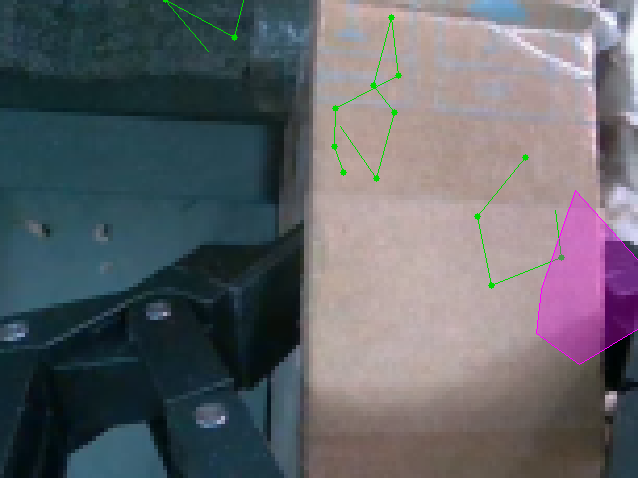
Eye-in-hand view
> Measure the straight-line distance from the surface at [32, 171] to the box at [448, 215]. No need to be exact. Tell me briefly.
About 317 mm.
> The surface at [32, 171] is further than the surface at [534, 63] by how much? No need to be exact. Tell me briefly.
By about 264 mm.
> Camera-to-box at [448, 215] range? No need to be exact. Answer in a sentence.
The box at [448, 215] sits about 116 mm away.
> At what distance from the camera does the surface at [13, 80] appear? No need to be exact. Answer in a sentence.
I'd say 333 mm.
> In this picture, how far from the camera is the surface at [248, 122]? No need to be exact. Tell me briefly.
377 mm, roughly.
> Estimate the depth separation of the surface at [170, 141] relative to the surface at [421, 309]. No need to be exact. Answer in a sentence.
The surface at [170, 141] is 266 mm farther back.
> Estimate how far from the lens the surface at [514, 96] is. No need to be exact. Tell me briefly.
Estimated at 116 mm.
